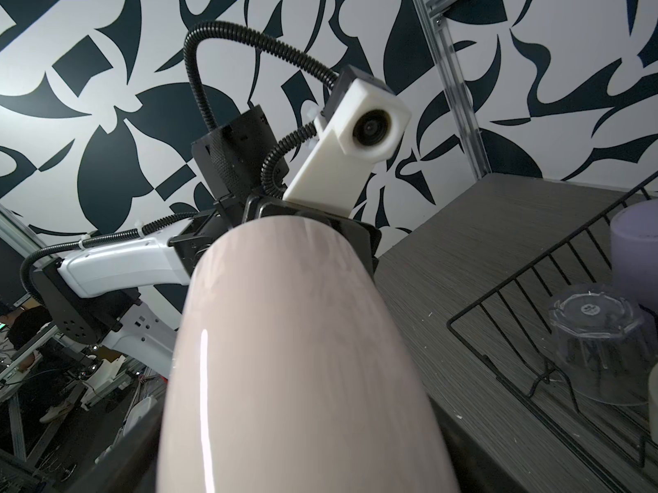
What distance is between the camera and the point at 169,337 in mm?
407

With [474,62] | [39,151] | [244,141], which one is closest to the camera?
[244,141]

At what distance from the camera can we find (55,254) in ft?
1.059

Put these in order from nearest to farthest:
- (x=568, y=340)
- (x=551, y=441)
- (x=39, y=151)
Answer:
(x=568, y=340) → (x=551, y=441) → (x=39, y=151)

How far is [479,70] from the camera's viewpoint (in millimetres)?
677

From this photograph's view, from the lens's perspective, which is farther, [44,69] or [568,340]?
[44,69]

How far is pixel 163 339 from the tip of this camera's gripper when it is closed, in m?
0.400

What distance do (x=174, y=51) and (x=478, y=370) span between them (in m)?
0.777

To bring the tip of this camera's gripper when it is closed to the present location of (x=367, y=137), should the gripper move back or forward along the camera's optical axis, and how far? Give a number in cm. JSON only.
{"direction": "forward", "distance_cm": 6.6}

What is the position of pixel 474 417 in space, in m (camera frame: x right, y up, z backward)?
(0.189, -0.212, -0.390)

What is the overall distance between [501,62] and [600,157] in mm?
253

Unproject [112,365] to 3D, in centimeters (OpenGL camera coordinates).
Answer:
(-92.3, -47.9, -106.3)

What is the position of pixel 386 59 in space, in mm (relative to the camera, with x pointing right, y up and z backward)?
(132, 418, -687)

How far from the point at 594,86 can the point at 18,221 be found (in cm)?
114.6

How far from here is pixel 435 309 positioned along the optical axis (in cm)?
55.2

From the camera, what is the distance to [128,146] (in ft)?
1.837

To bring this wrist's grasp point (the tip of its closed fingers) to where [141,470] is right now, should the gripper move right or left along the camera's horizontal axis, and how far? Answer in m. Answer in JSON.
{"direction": "left", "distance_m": 0.031}

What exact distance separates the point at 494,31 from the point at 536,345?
0.559 meters

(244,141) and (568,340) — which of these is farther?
(568,340)

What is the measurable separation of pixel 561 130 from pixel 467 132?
0.686ft

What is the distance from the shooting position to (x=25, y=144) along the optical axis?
500mm

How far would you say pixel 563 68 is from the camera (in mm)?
546

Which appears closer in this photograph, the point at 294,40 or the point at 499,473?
the point at 499,473

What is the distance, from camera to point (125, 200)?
589 mm

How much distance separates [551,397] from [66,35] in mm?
956

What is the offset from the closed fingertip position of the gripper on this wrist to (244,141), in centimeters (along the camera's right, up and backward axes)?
(-5.5, 12.9, -12.0)

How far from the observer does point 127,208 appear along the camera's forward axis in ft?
1.951
